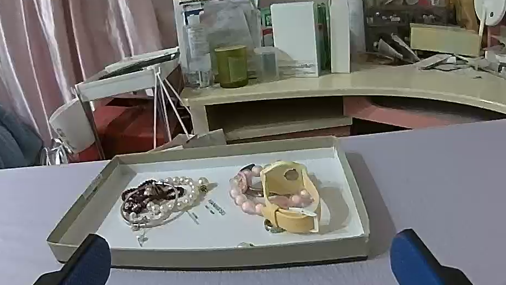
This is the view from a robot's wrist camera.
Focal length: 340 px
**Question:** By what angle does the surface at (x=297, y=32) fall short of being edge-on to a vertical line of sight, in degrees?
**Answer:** approximately 1°

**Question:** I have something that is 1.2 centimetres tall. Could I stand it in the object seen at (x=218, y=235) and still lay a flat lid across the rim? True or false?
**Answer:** true

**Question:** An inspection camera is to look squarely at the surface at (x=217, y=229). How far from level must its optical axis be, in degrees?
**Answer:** approximately 89°

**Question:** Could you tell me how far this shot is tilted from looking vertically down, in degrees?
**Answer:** approximately 66°

